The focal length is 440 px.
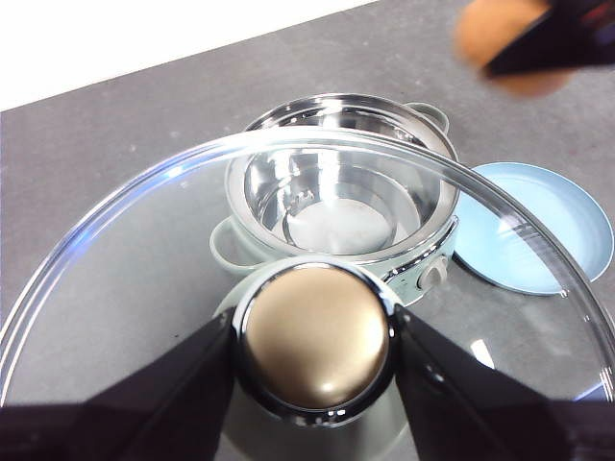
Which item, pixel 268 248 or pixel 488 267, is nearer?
pixel 268 248

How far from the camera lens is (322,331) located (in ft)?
0.34

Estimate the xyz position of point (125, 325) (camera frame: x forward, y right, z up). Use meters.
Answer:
(0.494, -0.213, -0.106)

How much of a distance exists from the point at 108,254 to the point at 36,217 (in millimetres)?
134

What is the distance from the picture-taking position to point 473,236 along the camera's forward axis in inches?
21.48

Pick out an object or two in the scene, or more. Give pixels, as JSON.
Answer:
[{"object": "round glass lid", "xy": [116, 250]}]

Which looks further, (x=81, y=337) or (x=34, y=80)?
(x=34, y=80)

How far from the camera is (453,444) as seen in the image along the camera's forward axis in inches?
3.34

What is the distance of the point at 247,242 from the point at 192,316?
146mm

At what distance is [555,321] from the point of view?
18.87 inches

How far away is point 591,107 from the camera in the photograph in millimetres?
694

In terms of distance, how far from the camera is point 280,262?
11.7cm

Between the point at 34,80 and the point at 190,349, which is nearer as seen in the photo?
the point at 190,349

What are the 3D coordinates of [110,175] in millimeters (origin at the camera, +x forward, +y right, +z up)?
(636, -296, 81)

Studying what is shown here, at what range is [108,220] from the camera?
0.16 meters

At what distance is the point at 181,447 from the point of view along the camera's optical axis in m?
0.09

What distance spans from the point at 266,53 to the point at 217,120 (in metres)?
0.20

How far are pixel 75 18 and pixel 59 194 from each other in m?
0.28
